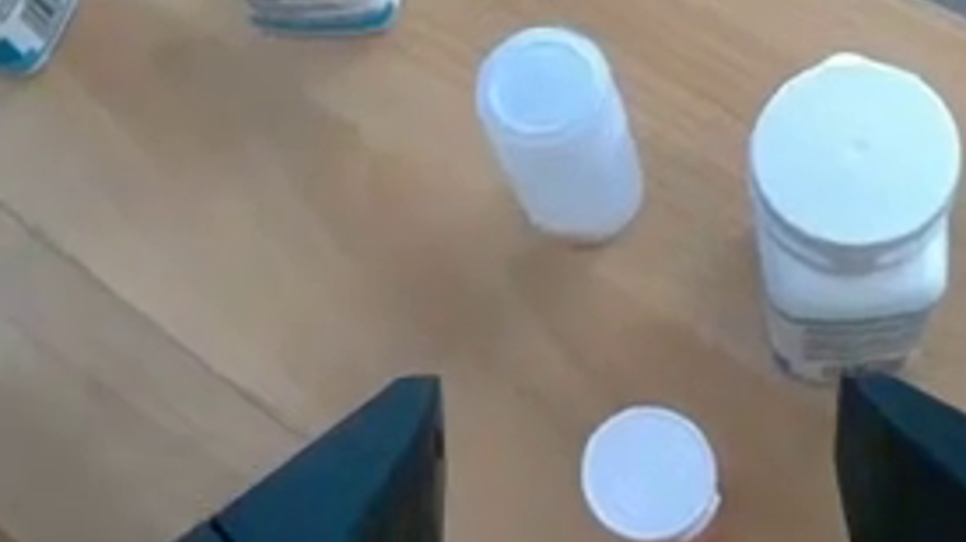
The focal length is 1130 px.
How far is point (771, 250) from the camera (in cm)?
23.1
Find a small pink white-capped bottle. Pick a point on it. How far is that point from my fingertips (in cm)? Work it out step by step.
Where the fingertips would meet: at (664, 420), depth ≈ 10.9 cm
Small pink white-capped bottle: at (649, 480), depth ≈ 22.1 cm
Forward = object depth − fingertip depth = 22.1 − 10.9 = 11.2 cm
Right of the fingertips ≈ 0.8 cm
Down from the fingertips ≈ 3.1 cm
Total distance = √(forward² + right² + down²) = √(11.2² + 0.8² + 3.1²) = 11.6 cm
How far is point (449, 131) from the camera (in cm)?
32.4
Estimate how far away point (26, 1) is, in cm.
34.9
